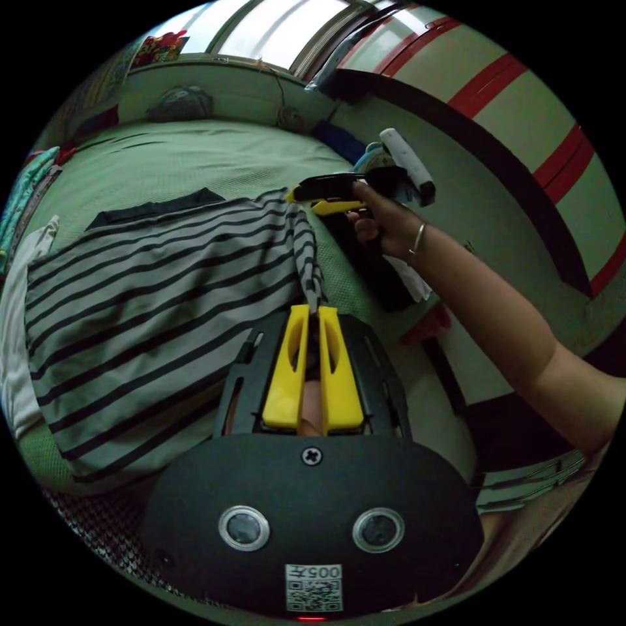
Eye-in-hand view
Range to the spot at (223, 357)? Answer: Approximately 22.4 cm.
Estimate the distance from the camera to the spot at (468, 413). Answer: Approximately 126.6 cm.
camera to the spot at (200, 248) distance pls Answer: Approximately 26.4 cm.
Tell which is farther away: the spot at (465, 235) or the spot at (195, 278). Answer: The spot at (465, 235).
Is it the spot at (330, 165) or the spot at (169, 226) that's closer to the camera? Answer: The spot at (169, 226).
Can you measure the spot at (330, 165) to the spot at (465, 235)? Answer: Approximately 108.3 cm.
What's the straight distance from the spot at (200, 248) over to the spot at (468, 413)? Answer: Approximately 221.5 cm.
